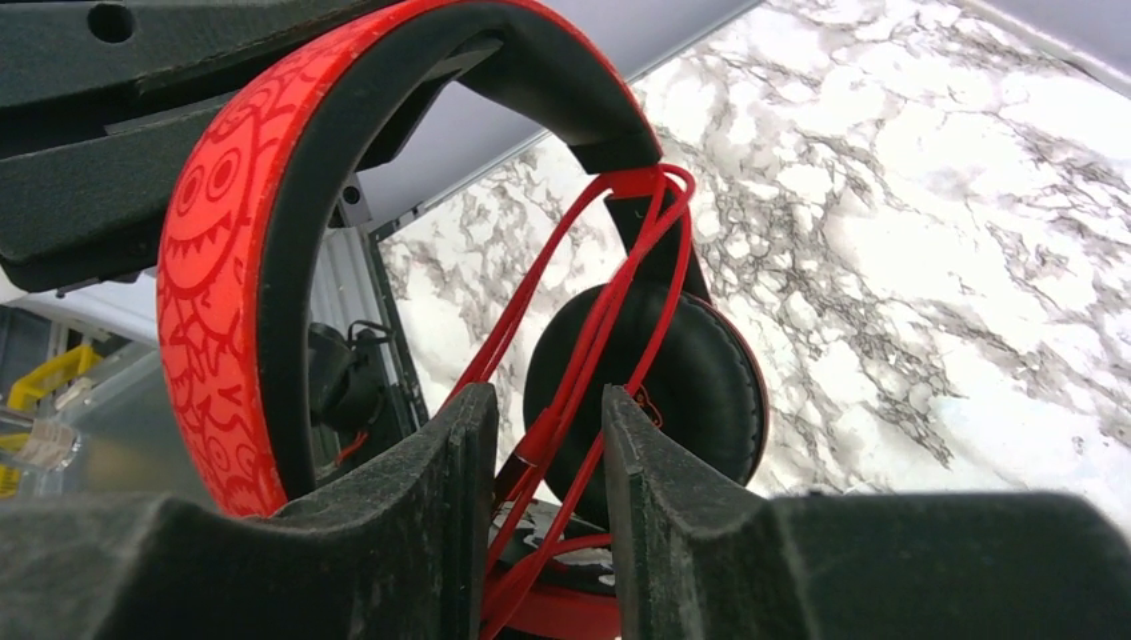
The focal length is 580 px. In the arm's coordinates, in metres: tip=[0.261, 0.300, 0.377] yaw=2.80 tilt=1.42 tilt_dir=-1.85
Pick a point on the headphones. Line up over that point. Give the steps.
Headphones: at (319, 120)
Where the gripper would land: (723, 574)
Offset right in the image ≈ -0.010 m
Offset up in the image ≈ 0.018 m
Image right, in the arm's axes = (cos(yaw), sin(yaw)) = (cos(2.80), sin(2.80)) = (-0.942, 0.335)
Image up, in the arm's axes = (-sin(yaw), cos(yaw)) = (-0.335, -0.942)
Move = offset right · image right + offset up · image up = -0.010 · (-0.942, 0.335) + 0.018 · (-0.335, -0.942) = (0.003, -0.020) m
Goal = tip + move = (0.261, 0.300) + (0.003, -0.020) = (0.264, 0.280) m
Length of the move = √(0.003² + (-0.020)²) = 0.02022 m
Already lined up (within 0.02 m)? 0.02022 ≥ 0.02, so no
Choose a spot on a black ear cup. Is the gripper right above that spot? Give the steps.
Black ear cup: at (700, 399)
Where the gripper would land: (723, 574)
Offset right in the image ≈ 0.033 m (measured in the arm's xy plane; from this camera angle, the point appears left of the landing spot)
Offset up in the image ≈ 0.015 m
Image right, in the arm's axes = (cos(yaw), sin(yaw)) = (cos(2.80), sin(2.80)) = (-0.942, 0.335)
Image up, in the arm's axes = (-sin(yaw), cos(yaw)) = (-0.335, -0.942)
Move = offset right · image right + offset up · image up = 0.033 · (-0.942, 0.335) + 0.015 · (-0.335, -0.942) = (-0.036, -0.003) m
Goal = tip + move = (0.261, 0.300) + (-0.036, -0.003) = (0.225, 0.297) m
Length of the move = √((-0.036)² + (-0.003)²) = 0.036 m
Lined up (within 0.02 m)? 0.036 ≥ 0.02, so no
